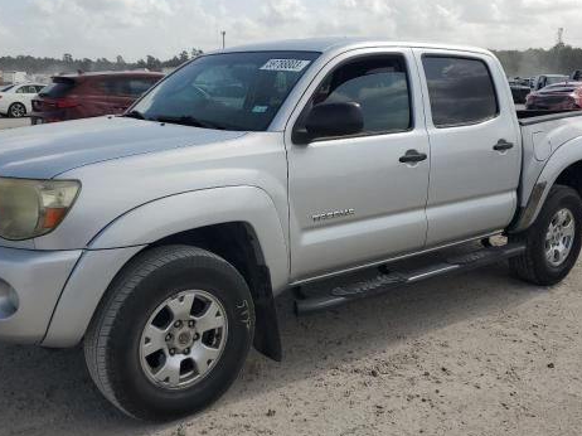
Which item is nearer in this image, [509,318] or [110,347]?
[110,347]

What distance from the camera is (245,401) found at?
357 cm

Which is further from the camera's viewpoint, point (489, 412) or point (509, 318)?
point (509, 318)

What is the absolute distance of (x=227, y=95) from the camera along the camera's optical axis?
4062mm

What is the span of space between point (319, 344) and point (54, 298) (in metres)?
1.96

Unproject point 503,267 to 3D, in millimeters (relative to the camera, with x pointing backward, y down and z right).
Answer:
(-6085, 445, 1895)

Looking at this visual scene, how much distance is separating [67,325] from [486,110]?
3.33 m

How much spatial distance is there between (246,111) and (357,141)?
2.18 ft

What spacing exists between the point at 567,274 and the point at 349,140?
2.85 metres

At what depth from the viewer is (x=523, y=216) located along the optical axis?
16.7 feet

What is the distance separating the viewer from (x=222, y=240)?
359 cm

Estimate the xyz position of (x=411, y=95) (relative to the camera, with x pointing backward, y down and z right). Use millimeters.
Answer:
(-4313, -779, 762)

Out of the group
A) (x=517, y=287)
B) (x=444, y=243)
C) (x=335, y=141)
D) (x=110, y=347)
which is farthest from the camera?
(x=517, y=287)

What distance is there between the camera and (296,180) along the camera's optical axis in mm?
3611

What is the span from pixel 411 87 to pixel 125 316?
238 cm

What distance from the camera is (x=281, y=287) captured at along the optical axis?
12.1 feet

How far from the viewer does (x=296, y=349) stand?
4.26m

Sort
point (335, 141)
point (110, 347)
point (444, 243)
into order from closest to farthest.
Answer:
point (110, 347) < point (335, 141) < point (444, 243)

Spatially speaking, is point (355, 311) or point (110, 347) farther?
point (355, 311)

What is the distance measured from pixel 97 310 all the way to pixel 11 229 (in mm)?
521

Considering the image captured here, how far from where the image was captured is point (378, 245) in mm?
4107

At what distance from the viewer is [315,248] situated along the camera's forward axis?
3.76 meters

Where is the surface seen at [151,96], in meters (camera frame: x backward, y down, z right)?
(-4.62, -0.84, -0.96)
